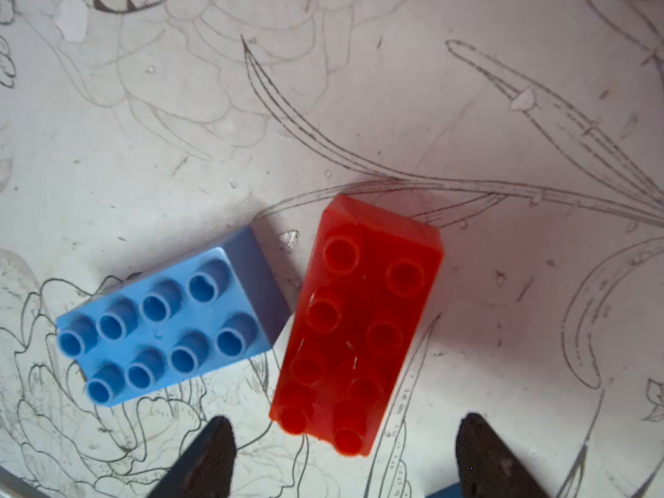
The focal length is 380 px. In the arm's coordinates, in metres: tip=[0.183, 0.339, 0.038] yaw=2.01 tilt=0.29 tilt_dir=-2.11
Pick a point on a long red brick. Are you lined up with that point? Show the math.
Long red brick: at (356, 325)
Where the gripper would land: (353, 411)
Error right in the picture ≈ 0.000 m
Error up in the picture ≈ 0.024 m
Picture right, in the arm's axes = (cos(yaw), sin(yaw)) = (cos(2.01), sin(2.01)) = (-0.425, 0.905)
Picture up, in the arm's axes = (-sin(yaw), cos(yaw)) = (-0.905, -0.425)
Move = error right · picture right + error up · picture up = 0.000 · (-0.425, 0.905) + 0.024 · (-0.905, -0.425) = (-0.022, -0.010) m
New position = tip + move = (0.183, 0.339) + (-0.022, -0.010) = (0.161, 0.329) m
Length of the move = √((-0.022)² + (-0.010)²) = 0.024 m
Lined up (within 0.02 m)? 0.024 ≥ 0.02, so no
